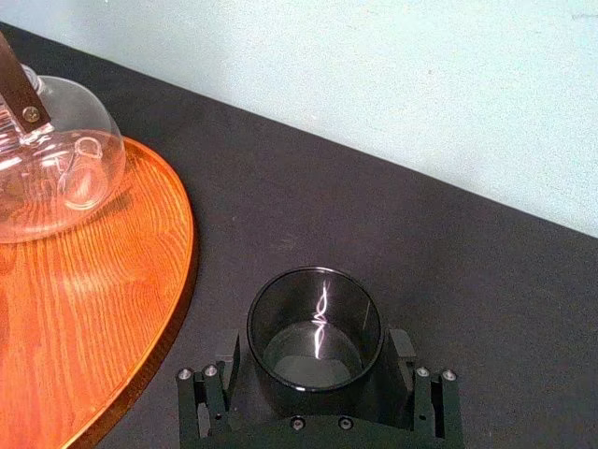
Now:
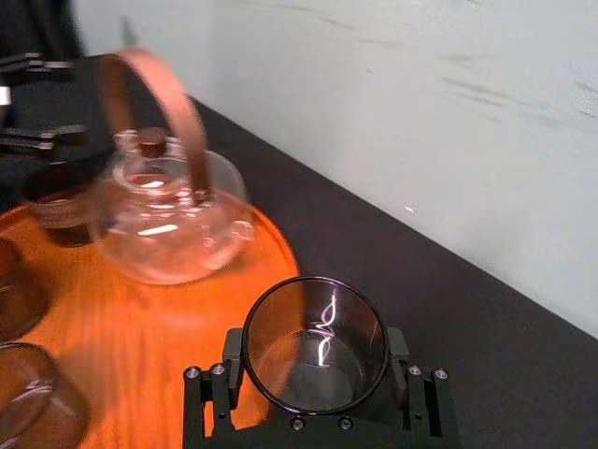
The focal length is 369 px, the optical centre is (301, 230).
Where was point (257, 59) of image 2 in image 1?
out of view
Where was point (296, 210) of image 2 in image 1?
[186, 140]
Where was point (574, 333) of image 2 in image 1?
[488, 206]
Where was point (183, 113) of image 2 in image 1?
out of view
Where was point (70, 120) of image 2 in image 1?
out of view
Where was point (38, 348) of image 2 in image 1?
out of view
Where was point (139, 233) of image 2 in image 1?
out of view
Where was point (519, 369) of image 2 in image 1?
[437, 251]
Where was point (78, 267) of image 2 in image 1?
out of view
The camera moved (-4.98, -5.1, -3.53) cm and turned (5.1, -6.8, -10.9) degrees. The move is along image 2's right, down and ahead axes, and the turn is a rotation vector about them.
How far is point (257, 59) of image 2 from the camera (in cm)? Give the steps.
Same point in image 1: out of view, so can't triangulate
Estimated depth ≈ 46.6 cm
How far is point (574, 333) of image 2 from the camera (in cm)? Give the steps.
Same point in image 1: (488, 206)
Lens distortion: small
Without the rotation = (488, 206) rotated by (-5.1, 6.8, 10.9) degrees = (545, 281)
Parallax in y = 281 − 333 = -52 px
Pixels from centre = 281 − 230 = 51 px
Depth = (focal length × move down − pixels from centre × move ahead) ÷ parallax = (369 × (-5.1) − 51 × (-3.53)) ÷ (-52) = (-1881.9 − (-180.03)) ÷ (-52) = -1701.87 ÷ (-52) = 32.7 cm
